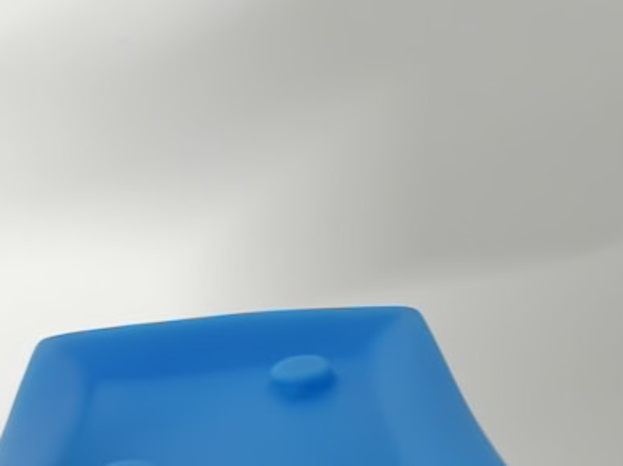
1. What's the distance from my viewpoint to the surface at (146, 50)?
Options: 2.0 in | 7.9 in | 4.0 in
7.9 in
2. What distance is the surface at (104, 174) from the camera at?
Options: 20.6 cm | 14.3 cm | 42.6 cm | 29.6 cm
20.6 cm
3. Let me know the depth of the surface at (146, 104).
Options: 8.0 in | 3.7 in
8.0 in
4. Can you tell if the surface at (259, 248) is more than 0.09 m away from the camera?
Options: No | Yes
Yes
